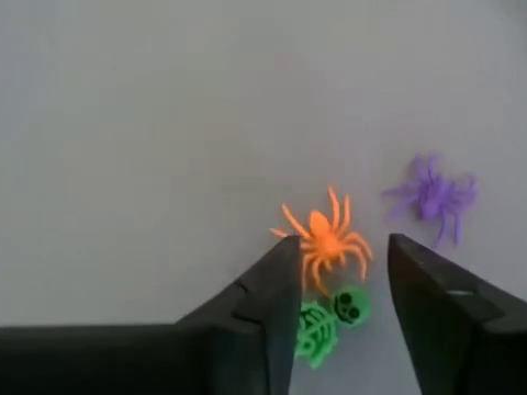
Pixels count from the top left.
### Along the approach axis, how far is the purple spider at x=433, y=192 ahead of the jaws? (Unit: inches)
1.0 inches.

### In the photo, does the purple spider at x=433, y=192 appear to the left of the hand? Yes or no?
No.

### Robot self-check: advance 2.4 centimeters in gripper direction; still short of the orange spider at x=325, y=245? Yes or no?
No.

